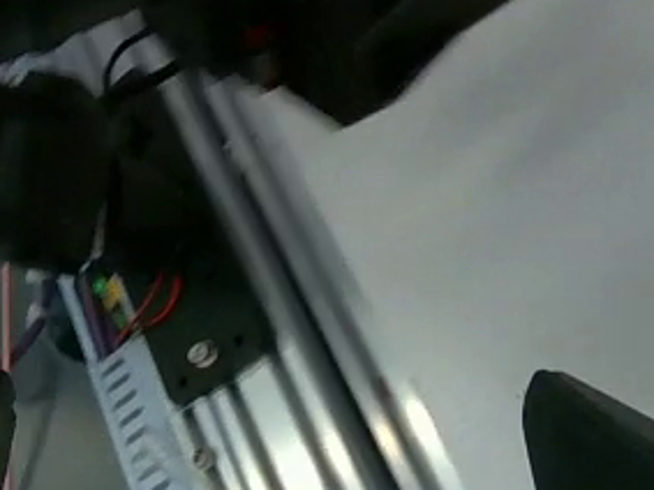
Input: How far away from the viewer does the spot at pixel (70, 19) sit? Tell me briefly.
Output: The depth is 222 millimeters.
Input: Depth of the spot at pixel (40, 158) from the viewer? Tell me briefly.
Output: Roughly 389 millimeters.
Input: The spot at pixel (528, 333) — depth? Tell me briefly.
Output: About 396 millimeters from the camera.
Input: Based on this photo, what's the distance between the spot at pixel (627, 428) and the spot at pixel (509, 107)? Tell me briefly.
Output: 326 millimeters
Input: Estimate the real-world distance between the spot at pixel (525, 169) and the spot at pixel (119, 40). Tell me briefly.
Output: They're about 282 millimeters apart.
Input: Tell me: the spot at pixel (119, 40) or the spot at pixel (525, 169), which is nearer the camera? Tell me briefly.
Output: Should be the spot at pixel (525, 169).
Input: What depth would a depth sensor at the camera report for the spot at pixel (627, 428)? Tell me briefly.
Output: Depth: 113 millimeters.
